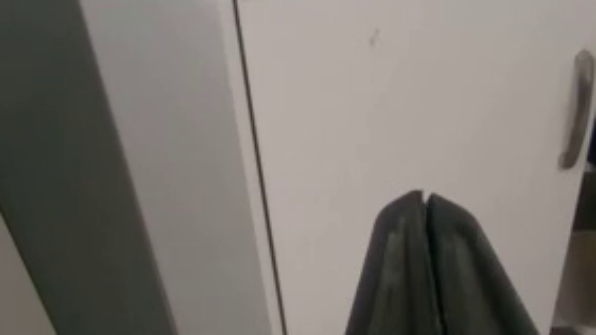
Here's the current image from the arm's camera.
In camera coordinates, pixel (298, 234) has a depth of 20.6 in.
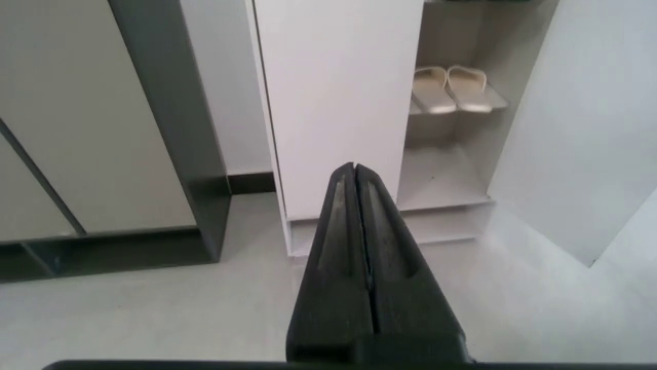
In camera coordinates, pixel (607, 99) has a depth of 19.5 in.
